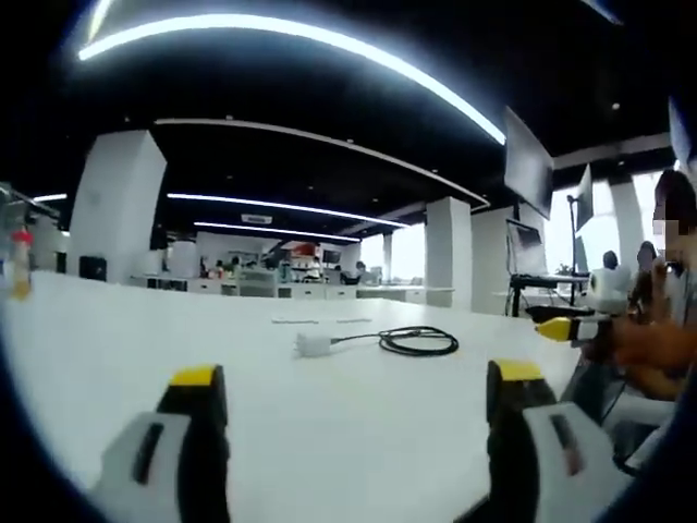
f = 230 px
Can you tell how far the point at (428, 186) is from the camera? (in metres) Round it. Around 4.31 m.
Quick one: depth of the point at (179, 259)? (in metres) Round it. Around 2.02 m.
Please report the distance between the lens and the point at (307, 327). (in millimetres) Around 546 mm.
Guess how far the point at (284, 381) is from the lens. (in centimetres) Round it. Around 24 cm.
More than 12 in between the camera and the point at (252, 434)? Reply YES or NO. NO.
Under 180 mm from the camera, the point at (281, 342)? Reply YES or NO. NO.
